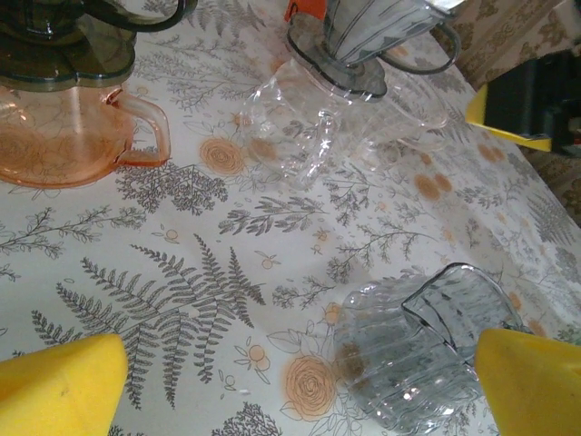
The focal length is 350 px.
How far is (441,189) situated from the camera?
1.478 ft

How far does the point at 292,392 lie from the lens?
231 millimetres

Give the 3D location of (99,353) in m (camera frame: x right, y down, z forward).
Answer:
(-0.046, 0.032, 0.083)

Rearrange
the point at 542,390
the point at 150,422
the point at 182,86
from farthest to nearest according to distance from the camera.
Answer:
the point at 182,86 > the point at 150,422 > the point at 542,390

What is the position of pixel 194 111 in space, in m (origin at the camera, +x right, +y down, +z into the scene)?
(-0.090, -0.097, 0.319)

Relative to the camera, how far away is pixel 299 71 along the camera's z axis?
265mm

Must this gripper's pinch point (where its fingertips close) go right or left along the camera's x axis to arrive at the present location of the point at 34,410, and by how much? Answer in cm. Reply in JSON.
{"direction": "left", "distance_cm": 4.9}

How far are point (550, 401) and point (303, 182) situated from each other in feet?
0.922

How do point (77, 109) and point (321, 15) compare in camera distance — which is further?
point (321, 15)

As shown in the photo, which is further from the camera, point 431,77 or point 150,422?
point 431,77

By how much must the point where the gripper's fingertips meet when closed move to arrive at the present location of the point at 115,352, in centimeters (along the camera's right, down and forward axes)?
(-4.7, 0.0, -0.4)

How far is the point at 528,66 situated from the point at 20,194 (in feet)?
1.217

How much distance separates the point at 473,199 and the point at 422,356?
1.118 feet

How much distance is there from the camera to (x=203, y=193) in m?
0.279

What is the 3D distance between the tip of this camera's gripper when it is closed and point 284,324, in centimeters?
16.5

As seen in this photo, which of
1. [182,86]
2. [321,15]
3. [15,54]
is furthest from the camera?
[321,15]

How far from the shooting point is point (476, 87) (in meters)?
0.768

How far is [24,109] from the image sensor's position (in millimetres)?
243

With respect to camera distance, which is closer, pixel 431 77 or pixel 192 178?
pixel 192 178

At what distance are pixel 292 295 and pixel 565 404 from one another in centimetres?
21.2

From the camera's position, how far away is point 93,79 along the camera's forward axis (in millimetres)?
172

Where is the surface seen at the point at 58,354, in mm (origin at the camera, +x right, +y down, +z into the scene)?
(-53, 31, 79)

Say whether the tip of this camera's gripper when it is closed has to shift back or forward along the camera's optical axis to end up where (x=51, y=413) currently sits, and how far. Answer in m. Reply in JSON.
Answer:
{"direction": "back", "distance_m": 0.026}

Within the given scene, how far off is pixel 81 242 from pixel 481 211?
0.460 meters

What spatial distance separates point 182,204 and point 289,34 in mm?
149

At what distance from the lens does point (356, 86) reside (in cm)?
26.4

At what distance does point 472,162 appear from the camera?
0.535 metres
